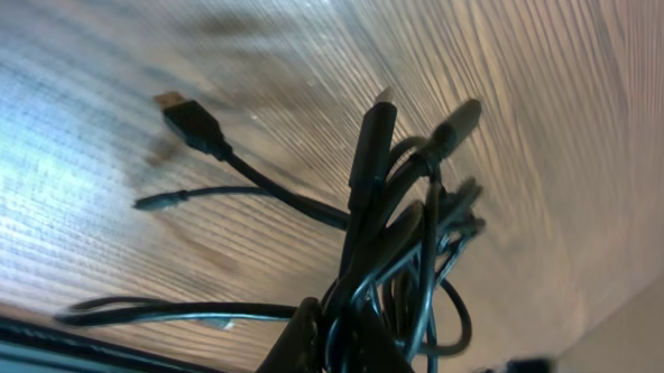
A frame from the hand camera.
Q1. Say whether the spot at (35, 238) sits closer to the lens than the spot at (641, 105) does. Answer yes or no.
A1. yes

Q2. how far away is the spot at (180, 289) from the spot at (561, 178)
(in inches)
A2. 16.0 inches

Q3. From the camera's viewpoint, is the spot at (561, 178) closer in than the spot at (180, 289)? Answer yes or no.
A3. no

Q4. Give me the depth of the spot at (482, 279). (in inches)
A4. 18.1 inches

